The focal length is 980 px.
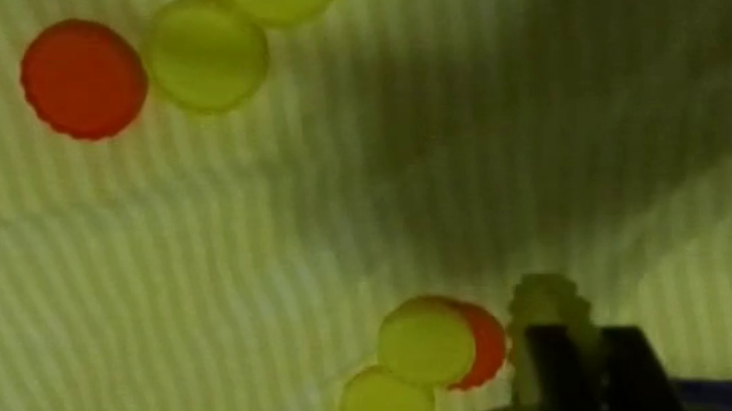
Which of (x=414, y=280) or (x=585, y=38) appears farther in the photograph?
(x=414, y=280)

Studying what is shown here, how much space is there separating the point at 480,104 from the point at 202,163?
0.082 meters

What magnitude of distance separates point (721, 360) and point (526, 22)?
0.130m

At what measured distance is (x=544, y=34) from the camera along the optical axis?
26.1 centimetres

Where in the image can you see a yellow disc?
[546,296]

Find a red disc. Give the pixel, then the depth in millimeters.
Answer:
(83,78), 273 millimeters

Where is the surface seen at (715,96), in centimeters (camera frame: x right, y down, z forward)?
(9.5, -2.9, 26.3)

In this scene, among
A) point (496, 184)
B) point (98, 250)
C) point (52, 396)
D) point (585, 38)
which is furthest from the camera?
point (52, 396)

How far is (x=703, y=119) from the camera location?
267mm

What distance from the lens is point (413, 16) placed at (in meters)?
0.262

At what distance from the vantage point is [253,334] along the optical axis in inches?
12.53

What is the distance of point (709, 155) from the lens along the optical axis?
272 millimetres

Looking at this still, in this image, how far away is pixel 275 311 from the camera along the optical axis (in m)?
0.314

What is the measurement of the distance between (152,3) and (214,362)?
0.120m

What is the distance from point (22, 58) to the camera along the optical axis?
0.273 m

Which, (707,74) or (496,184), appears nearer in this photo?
(707,74)

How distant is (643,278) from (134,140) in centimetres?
15.6

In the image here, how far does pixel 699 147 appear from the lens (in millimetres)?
272

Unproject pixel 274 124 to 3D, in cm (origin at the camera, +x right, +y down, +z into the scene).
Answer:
(-2.6, -2.3, 28.1)
